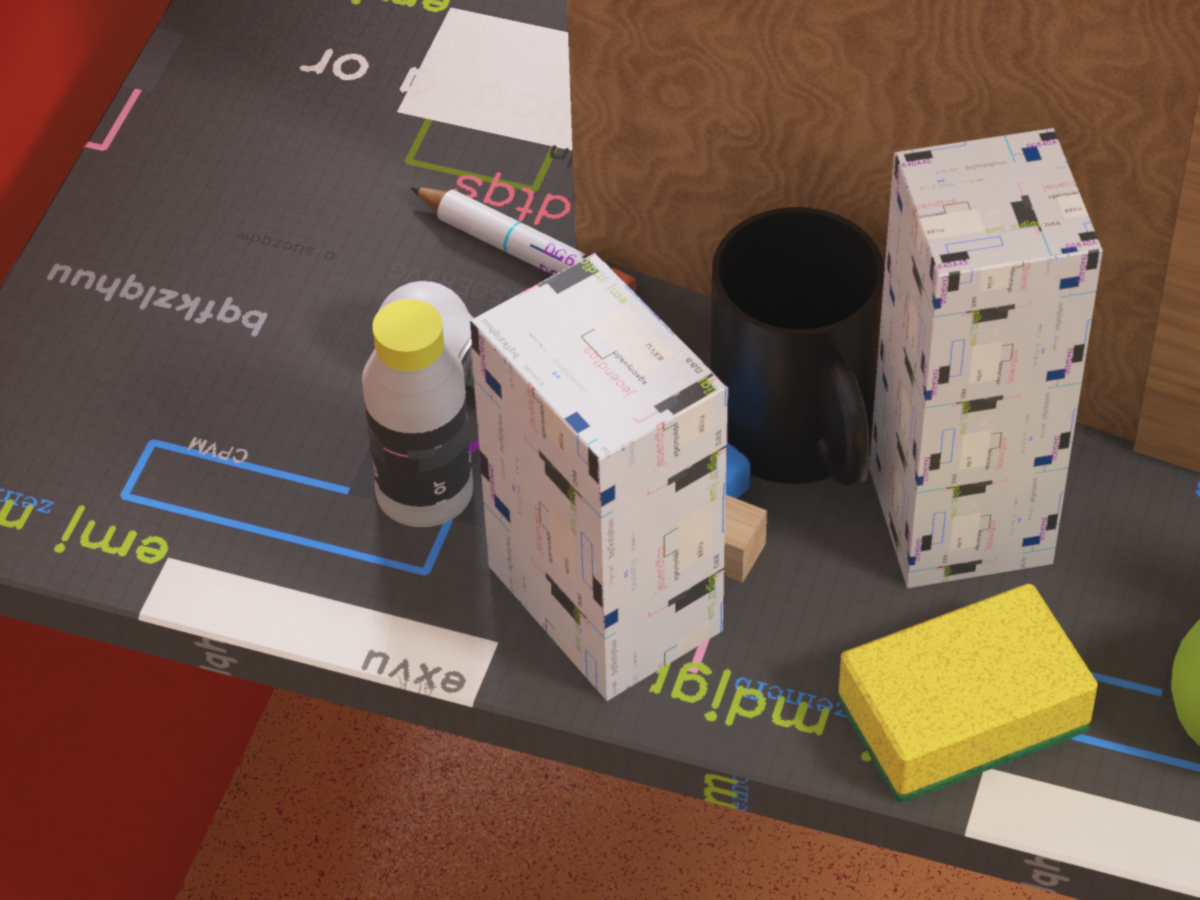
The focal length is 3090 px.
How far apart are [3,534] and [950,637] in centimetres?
43.1

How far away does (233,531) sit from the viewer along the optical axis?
1.40m

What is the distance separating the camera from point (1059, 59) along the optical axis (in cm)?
127.0

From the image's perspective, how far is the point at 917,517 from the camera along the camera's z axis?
1332 millimetres

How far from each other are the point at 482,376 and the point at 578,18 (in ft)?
0.66

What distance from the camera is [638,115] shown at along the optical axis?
141.2 cm

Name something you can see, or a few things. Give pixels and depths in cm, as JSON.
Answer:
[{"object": "box", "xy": [980, 354], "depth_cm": 125.4}]

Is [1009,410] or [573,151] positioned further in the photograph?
[573,151]

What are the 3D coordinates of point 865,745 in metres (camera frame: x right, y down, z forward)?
(0.113, 0.126, 1.317)

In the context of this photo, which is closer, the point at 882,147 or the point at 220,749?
the point at 882,147

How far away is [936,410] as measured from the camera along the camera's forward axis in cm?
127.7

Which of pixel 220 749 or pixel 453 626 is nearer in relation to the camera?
pixel 453 626

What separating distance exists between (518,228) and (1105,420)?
0.972 ft

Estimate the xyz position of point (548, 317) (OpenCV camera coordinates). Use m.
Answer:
(-0.021, -0.054, 1.254)

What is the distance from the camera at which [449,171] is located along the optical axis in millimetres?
1540

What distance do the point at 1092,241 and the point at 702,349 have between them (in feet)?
0.93

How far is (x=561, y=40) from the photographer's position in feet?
5.24

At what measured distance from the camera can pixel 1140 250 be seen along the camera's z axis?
133.0 centimetres
